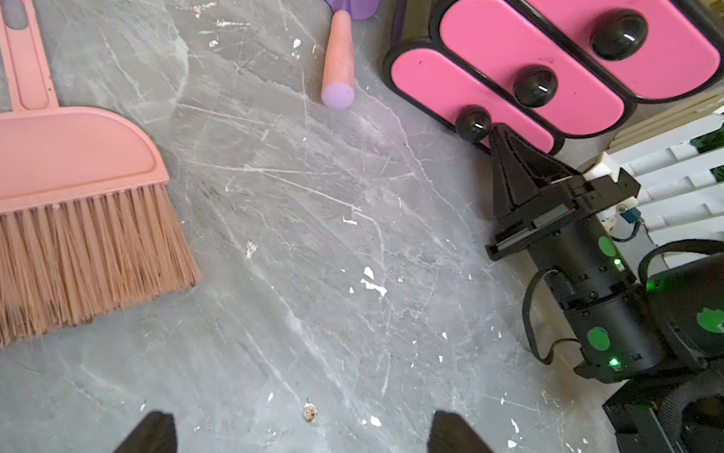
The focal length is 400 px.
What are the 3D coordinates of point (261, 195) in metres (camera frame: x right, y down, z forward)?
(-0.072, -0.021, 0.277)

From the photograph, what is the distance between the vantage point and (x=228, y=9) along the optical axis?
0.984 feet

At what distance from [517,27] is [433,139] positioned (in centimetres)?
11.7

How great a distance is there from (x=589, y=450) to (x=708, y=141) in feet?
1.154

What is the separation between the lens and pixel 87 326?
0.195m

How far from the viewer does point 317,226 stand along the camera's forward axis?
0.297 m

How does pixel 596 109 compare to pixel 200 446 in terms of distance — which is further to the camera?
pixel 596 109

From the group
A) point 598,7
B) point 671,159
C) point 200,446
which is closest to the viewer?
point 200,446

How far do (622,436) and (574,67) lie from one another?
25.2 centimetres

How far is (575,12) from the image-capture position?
0.293 m

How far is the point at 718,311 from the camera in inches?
11.50

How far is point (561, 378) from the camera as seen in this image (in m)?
0.412

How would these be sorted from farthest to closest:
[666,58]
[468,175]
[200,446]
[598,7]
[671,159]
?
1. [671,159]
2. [468,175]
3. [666,58]
4. [598,7]
5. [200,446]

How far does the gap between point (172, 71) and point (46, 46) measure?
0.076 m

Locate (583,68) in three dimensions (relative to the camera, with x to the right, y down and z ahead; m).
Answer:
(0.163, -0.113, 0.332)

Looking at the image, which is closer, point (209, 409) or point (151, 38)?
point (209, 409)

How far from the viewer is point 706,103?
51.4 centimetres

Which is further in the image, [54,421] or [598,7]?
[598,7]

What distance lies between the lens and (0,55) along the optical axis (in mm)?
197

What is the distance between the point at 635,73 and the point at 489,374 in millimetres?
241

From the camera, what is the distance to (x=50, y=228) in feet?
0.617

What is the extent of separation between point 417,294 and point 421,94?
169 millimetres

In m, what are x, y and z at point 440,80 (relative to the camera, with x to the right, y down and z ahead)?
(0.064, -0.119, 0.359)
